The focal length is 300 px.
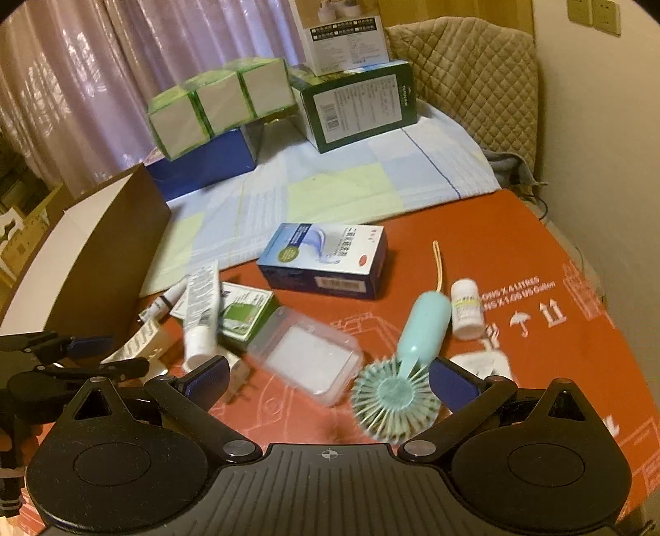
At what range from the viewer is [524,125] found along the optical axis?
25.32 inches

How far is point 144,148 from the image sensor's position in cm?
135.4

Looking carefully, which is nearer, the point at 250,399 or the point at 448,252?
the point at 250,399

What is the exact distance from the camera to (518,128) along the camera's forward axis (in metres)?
0.649

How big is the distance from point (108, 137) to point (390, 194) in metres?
1.679

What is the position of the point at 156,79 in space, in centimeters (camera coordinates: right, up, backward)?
(-82.8, 98.4, -106.0)

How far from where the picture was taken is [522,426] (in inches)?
2.26

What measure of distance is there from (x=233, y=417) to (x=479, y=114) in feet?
2.672

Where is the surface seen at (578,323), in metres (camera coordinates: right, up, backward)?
(0.234, -0.035, -0.219)

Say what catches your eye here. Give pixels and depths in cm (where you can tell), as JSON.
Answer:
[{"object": "mint hand fan", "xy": [406, 370], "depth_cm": 20.7}, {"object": "clear plastic case", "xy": [307, 356]}]

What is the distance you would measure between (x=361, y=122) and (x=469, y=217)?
27.7 cm

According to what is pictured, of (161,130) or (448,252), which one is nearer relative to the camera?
(448,252)

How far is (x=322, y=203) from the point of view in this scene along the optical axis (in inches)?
16.16

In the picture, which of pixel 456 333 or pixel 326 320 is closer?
pixel 456 333

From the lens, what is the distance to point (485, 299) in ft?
0.869

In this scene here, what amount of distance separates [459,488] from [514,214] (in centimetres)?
36.8

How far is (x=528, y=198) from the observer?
2.513ft

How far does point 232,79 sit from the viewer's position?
40.5 cm
